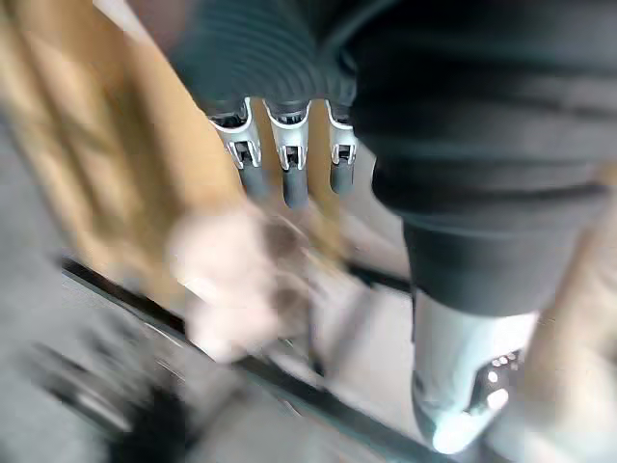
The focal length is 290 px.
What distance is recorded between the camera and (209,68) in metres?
0.07

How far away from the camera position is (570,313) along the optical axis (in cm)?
18.0

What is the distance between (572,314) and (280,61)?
8.65 inches

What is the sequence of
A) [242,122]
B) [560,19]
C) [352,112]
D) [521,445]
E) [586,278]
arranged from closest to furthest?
[560,19]
[352,112]
[242,122]
[586,278]
[521,445]

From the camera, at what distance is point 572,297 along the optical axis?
0.17m

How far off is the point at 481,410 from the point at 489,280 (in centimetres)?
5.1

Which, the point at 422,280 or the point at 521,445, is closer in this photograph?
the point at 422,280

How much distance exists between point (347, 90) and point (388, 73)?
0.062ft

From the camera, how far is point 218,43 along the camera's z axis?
2.45 inches

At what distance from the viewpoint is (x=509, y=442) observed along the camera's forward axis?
23.3 cm

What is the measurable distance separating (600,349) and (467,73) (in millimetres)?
230

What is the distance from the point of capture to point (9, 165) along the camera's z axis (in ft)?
1.67

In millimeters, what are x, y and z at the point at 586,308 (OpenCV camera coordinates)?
(161, 41, 174)

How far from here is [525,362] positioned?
0.689 feet

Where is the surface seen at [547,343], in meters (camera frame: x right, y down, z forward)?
(0.155, 0.071, 0.196)

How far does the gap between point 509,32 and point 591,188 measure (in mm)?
29

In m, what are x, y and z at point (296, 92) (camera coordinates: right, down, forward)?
(-0.005, -0.037, 0.073)

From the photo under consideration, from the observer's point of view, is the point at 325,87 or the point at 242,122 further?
the point at 242,122

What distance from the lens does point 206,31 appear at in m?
0.06

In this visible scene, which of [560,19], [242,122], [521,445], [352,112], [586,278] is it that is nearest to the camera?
[560,19]

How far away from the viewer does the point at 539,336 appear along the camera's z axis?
7.72 inches

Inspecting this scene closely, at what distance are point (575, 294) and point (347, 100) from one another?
0.624 feet

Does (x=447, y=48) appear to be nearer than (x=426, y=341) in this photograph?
Yes
